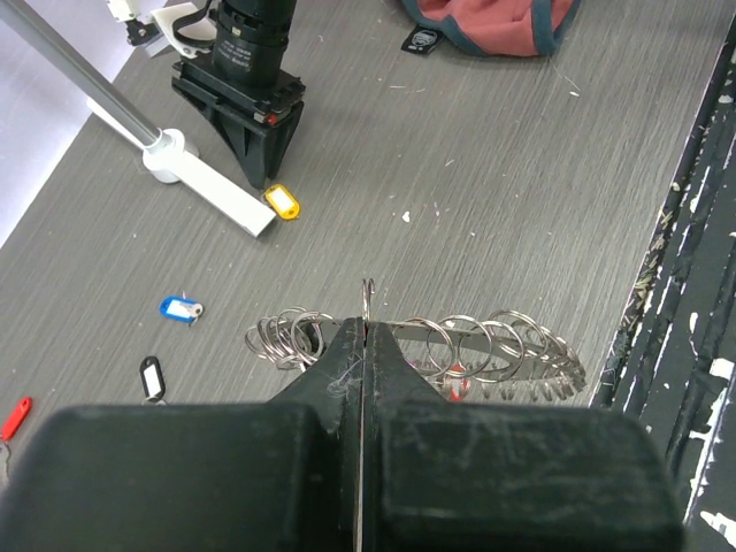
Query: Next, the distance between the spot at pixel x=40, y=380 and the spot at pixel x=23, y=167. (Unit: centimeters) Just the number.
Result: 30.3
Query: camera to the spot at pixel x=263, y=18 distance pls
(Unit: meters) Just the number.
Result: 0.337
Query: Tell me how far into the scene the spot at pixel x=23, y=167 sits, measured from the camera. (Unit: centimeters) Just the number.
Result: 59.7
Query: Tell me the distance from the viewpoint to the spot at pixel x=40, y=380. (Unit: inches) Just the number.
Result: 19.0
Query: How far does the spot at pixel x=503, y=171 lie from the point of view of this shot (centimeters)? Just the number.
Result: 39.2
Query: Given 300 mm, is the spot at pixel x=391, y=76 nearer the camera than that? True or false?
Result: false
